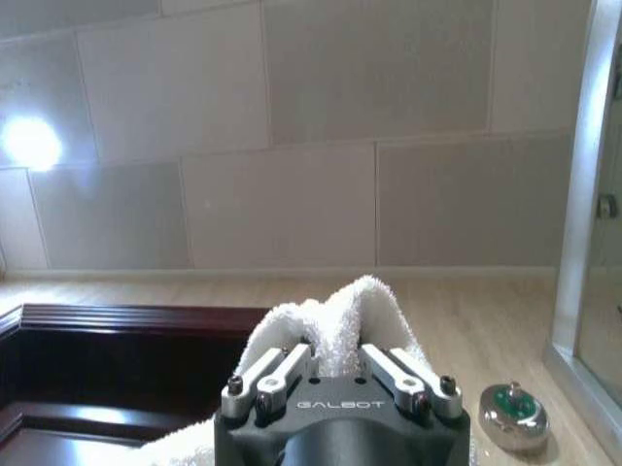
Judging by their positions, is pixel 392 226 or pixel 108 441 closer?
pixel 108 441

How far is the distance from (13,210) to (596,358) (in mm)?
1667

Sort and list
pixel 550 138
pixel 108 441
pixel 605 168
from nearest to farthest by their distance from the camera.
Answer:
pixel 605 168
pixel 108 441
pixel 550 138

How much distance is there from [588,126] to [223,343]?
741mm

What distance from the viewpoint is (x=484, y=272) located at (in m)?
0.858

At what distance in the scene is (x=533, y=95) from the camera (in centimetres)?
74.7

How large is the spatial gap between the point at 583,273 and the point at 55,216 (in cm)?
146.6

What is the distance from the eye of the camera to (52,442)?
67.3 centimetres

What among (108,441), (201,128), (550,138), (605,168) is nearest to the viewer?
(605,168)

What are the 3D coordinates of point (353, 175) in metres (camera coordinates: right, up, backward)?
(0.110, 0.133, -0.881)

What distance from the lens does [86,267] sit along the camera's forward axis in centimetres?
112.2

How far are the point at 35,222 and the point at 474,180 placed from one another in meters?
1.450

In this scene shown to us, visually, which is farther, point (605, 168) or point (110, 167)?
point (110, 167)

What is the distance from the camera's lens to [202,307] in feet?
2.672

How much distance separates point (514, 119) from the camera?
76.6 centimetres

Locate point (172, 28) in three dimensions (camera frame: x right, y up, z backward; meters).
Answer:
(-0.399, 0.445, -0.886)

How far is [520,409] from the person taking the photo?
450 millimetres

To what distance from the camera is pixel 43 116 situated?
40.46 inches

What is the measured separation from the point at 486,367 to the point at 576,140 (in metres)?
0.319

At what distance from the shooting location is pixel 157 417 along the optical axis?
69.9 centimetres

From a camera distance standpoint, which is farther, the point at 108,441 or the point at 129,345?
the point at 129,345

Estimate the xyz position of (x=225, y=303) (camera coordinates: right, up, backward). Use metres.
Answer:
(-0.246, -0.136, -0.883)

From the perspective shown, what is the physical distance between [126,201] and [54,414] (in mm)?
503
